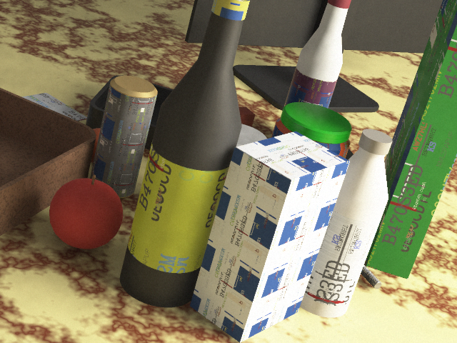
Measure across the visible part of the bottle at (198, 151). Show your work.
True span: about 7.3 cm
Edges: (152, 140), (230, 160)
Span in pixels = sqrt((230 - 152)^2 + (160 - 140)^2) = 81 px
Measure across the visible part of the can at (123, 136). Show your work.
True span: about 5.1 cm
Edges: (100, 131), (145, 142)
Span in pixels = sqrt((145 - 100)^2 + (142 - 131)^2) = 46 px
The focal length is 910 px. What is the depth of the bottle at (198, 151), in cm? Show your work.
Distance from the camera = focal length * true span / span in pixels = 910 * 7.3 / 81 = 82.0 cm
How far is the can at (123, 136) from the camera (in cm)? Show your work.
Distance from the camera = focal length * true span / span in pixels = 910 * 5.1 / 46 = 100.9 cm
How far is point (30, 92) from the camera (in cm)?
124.5
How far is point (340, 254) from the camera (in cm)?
89.6
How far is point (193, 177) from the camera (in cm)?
81.1
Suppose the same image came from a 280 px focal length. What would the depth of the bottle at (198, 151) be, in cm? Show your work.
Distance from the camera = focal length * true span / span in pixels = 280 * 7.3 / 81 = 25.2 cm
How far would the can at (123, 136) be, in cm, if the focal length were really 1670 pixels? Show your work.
Distance from the camera = focal length * true span / span in pixels = 1670 * 5.1 / 46 = 185.2 cm
